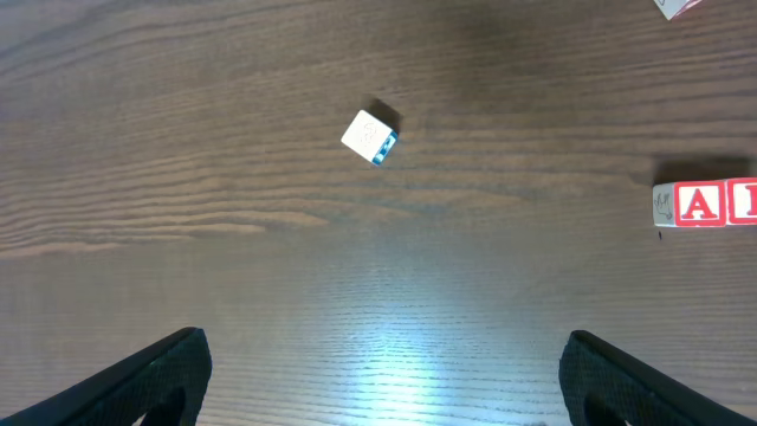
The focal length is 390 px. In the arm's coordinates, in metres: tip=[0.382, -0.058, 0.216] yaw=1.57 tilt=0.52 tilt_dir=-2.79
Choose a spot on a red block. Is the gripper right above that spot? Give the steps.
Red block: at (700, 195)
Spot straight below the gripper: (432, 263)
Error right in the image ≈ 0.176 m
Error up in the image ≈ 0.052 m
Image right, in the arm's axes = (cos(yaw), sin(yaw)) = (cos(1.57), sin(1.57)) = (0.001, 1.000)
Image up, in the arm's axes = (-sin(yaw), cos(yaw)) = (-1.000, 0.001)
Move = error right × image right + error up × image up = 0.176 × (0.001, 1.000) + 0.052 × (-1.000, 0.001) = (-0.052, 0.176) m
Goal = tip + move = (0.382, -0.058) + (-0.052, 0.176) = (0.330, 0.118) m
Length of the move = √((-0.052)² + 0.176²) = 0.184 m
Lined up (within 0.02 m)? 0.184 ≥ 0.02, so no
